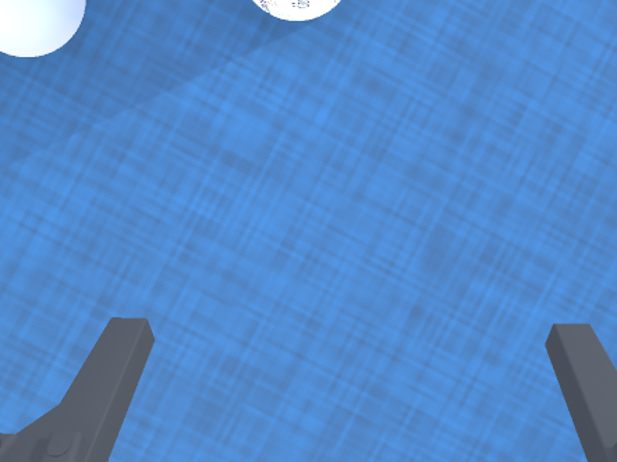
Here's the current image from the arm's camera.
the surface at <531, 429> depth - 297 mm
finger-to-surface at <272, 298> gap - 166 mm
the surface at <531, 429> left/right of gripper - right
